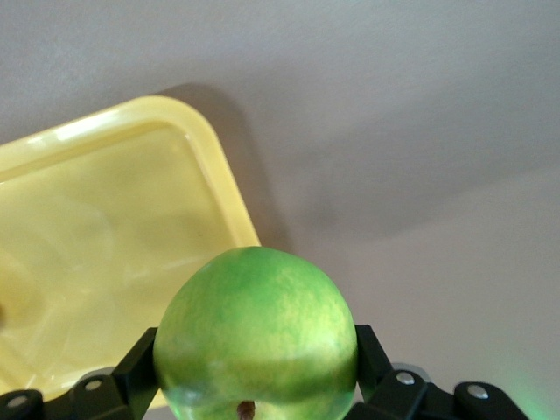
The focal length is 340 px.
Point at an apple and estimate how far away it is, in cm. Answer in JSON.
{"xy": [255, 341], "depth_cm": 11.1}
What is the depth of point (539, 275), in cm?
29.7
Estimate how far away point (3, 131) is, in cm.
22.6
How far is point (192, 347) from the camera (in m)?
0.114
